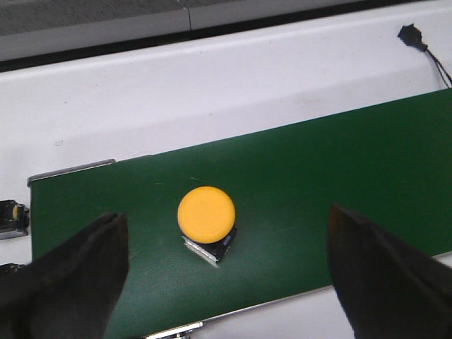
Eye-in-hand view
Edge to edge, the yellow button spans 39 mm.
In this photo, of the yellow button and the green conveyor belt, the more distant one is the green conveyor belt.
